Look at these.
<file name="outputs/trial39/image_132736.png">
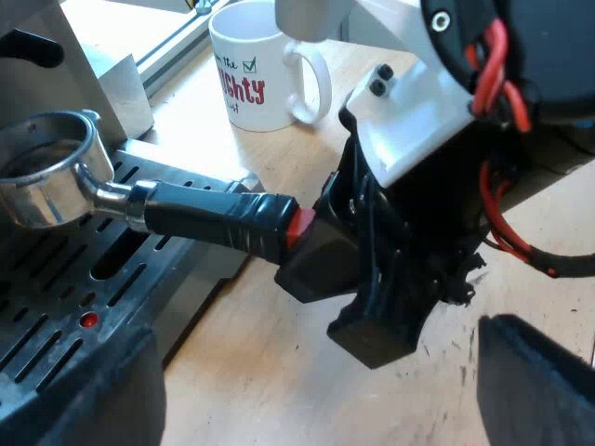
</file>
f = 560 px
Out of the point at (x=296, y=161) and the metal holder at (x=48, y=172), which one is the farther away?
The point at (x=296, y=161).

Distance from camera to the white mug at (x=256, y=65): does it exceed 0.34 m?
Yes.

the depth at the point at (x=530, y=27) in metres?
0.143 m.

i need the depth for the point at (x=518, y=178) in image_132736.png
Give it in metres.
0.183 m.

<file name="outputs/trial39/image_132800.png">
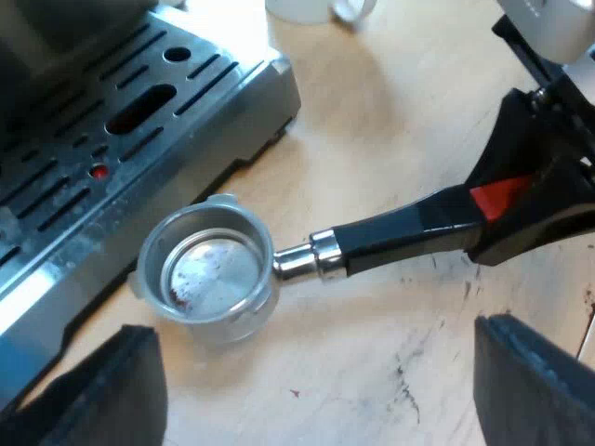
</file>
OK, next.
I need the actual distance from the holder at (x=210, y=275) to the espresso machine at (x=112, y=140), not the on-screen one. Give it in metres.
0.129 m.

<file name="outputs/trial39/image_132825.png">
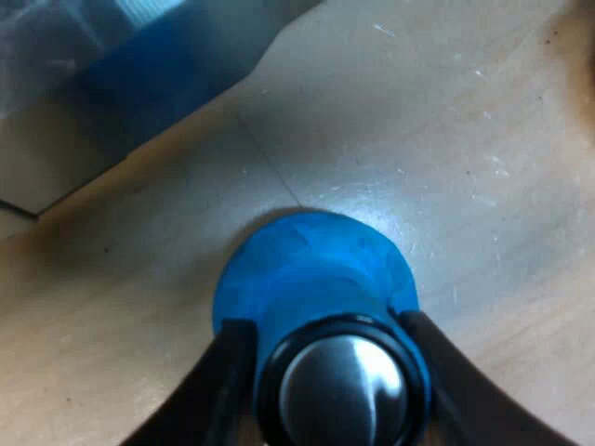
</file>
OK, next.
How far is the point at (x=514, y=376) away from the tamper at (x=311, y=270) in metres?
0.078 m.

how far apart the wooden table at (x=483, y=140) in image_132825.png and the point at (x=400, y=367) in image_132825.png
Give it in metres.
0.093 m.

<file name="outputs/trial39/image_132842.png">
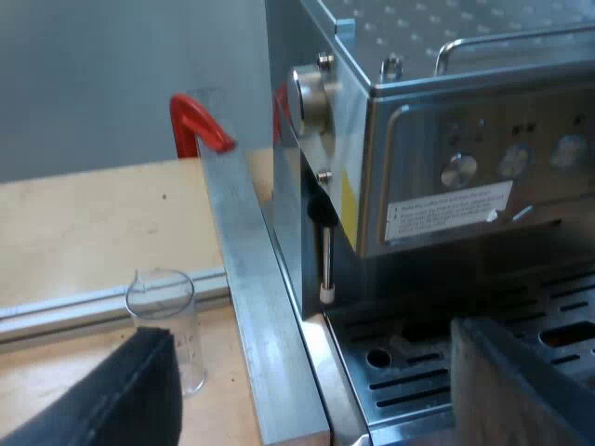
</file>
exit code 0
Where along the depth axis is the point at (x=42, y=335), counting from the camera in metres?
0.545 m.

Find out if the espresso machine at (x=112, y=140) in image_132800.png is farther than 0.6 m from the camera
No.

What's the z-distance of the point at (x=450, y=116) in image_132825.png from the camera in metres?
0.150 m.

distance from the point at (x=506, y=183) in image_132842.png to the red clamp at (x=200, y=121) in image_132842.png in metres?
0.509 m.

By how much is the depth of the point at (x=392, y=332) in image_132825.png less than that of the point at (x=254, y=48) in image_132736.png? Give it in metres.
0.405 m.

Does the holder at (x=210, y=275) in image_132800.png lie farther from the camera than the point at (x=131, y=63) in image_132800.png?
No.

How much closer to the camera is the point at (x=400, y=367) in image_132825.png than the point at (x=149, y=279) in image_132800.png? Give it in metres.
0.173 m.

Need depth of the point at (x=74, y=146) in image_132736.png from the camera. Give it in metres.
0.299 m.

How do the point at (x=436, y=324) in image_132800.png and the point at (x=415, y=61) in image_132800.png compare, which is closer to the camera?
The point at (x=436, y=324) in image_132800.png.

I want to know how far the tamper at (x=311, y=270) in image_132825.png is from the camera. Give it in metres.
0.116 m.

